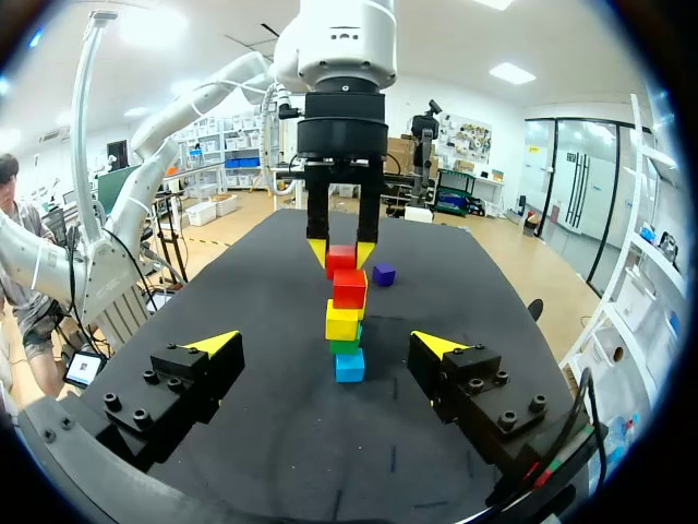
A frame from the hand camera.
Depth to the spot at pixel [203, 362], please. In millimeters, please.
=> ~67 millimeters
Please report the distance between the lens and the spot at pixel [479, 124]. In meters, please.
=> ~3.570 meters
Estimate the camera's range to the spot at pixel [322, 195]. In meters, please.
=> ~0.224 meters
